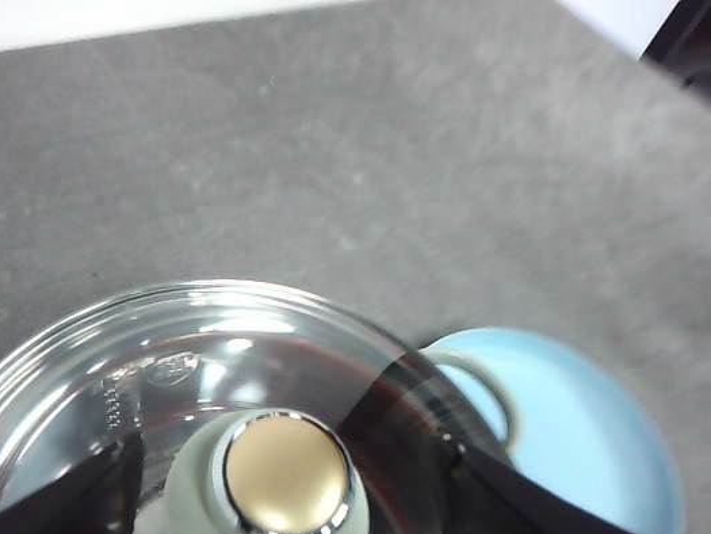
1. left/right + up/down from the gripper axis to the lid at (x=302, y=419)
Shift 0.5cm to the right and 2.9cm down.
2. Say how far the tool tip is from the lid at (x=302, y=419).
I'd put it at 7.2cm.
